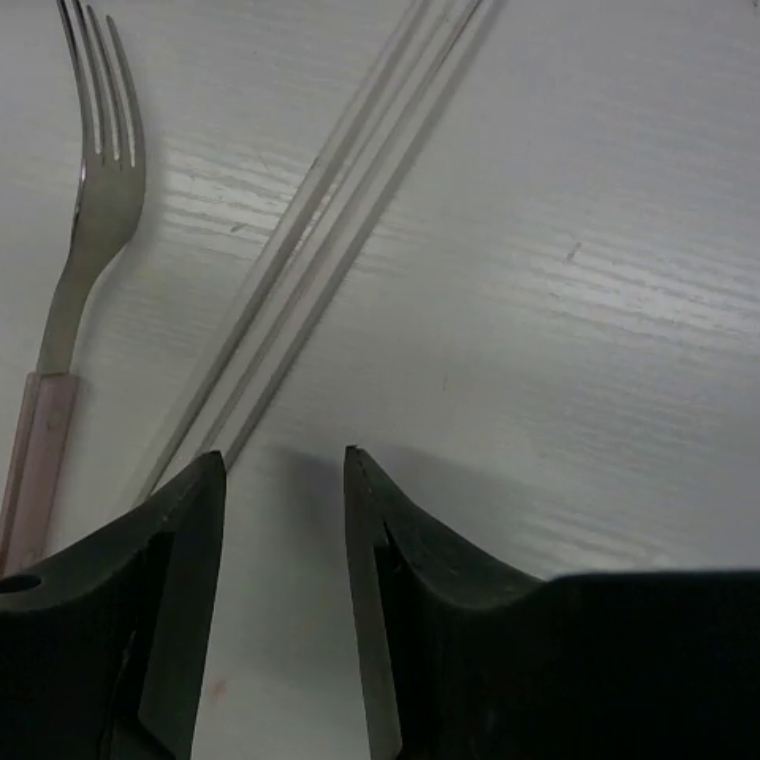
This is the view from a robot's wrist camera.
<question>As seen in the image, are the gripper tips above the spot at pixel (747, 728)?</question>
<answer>yep</answer>
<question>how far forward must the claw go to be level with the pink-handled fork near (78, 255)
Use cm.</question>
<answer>5.1 cm</answer>
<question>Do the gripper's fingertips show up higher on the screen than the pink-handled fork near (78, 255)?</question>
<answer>nope</answer>
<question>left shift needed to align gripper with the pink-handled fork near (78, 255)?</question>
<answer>yep</answer>
